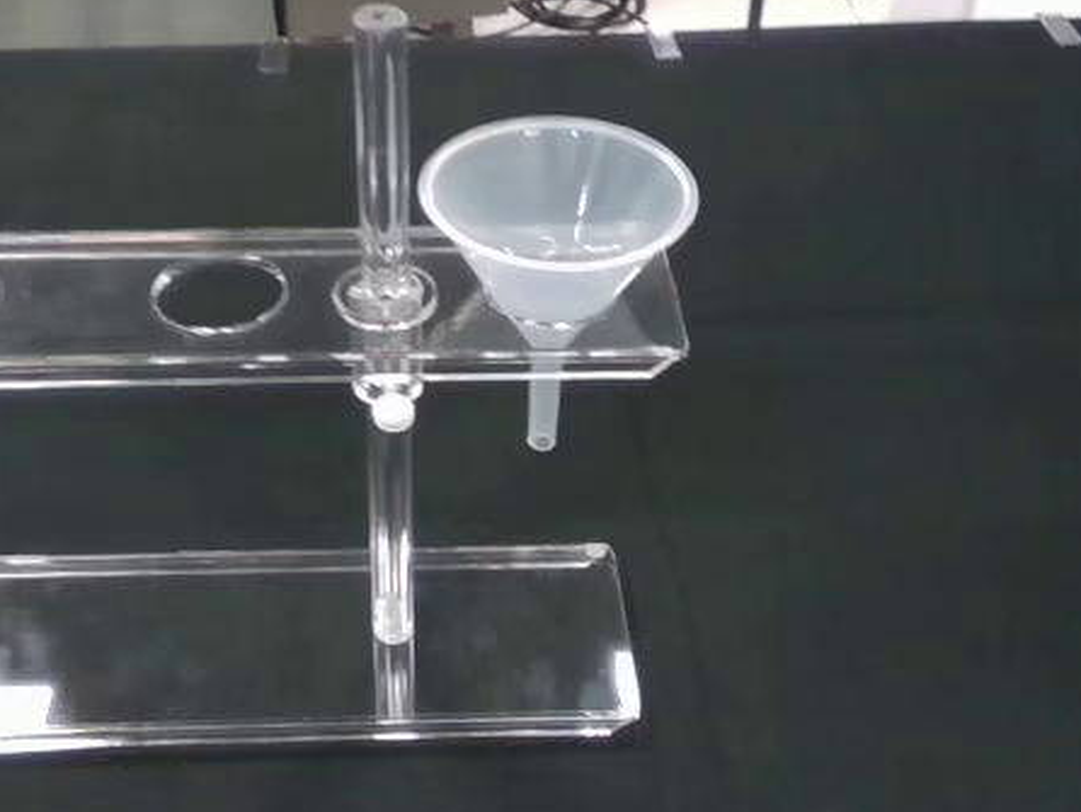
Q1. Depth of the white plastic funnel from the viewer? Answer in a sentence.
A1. The picture puts the white plastic funnel at a depth of 51.7 centimeters.

